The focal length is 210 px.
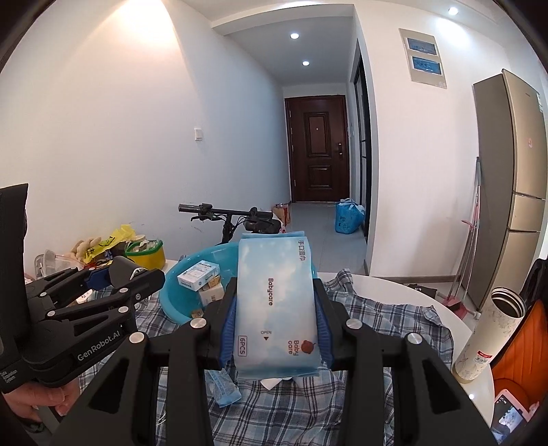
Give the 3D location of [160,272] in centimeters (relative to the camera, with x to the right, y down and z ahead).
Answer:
(-9.7, 3.7, 16.2)

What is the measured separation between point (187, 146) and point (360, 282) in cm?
130.7

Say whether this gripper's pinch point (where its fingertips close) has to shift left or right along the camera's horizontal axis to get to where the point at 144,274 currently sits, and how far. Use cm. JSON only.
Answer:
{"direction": "left", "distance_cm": 10.6}

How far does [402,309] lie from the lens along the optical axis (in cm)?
39.8

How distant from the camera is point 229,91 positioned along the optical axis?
5.535 feet

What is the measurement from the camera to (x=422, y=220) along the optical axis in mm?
1346

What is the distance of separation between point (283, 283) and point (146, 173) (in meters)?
1.149

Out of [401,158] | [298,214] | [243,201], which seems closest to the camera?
[401,158]

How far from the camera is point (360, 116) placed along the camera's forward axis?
2.468m

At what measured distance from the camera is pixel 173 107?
1.059 meters

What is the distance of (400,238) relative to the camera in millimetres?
1456

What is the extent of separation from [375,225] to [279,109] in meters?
2.870

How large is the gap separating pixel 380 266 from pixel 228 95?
2.062 m

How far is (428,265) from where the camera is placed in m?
1.447

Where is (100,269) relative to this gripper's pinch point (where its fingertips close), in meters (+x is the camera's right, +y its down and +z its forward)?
(-0.160, 0.001, 0.014)

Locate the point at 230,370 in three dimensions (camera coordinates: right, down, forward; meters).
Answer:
(-0.075, 0.245, 0.304)

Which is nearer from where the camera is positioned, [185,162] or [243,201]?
[185,162]

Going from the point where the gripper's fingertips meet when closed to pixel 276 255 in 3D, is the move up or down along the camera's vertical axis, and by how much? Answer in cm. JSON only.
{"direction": "up", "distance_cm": 2.2}

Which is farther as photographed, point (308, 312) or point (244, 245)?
point (244, 245)

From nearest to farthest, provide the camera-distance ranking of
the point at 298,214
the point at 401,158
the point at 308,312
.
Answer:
the point at 308,312 < the point at 401,158 < the point at 298,214

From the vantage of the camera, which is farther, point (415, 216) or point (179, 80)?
point (415, 216)

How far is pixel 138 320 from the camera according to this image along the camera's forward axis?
16.00 inches

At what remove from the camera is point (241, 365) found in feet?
0.275

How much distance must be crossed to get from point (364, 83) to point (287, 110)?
213.2 centimetres

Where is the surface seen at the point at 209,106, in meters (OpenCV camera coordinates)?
(-0.511, -0.983, 1.436)

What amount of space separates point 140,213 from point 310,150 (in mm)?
3615

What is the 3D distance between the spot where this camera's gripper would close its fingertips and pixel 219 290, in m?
0.372
